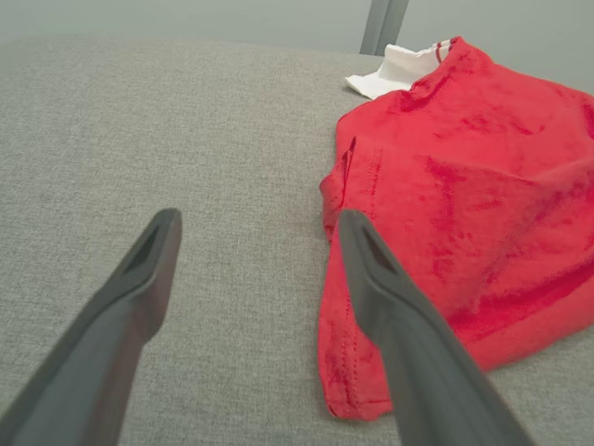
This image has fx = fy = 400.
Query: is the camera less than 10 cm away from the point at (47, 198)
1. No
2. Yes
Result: 1
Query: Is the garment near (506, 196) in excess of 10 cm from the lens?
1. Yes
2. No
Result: 1
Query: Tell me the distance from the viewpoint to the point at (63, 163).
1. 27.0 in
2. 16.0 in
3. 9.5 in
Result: 3
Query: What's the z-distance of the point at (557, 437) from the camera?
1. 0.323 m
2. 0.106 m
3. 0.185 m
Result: 3
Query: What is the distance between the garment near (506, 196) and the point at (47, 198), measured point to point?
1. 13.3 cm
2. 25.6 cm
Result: 2
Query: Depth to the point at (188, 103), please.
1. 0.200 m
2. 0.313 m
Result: 2
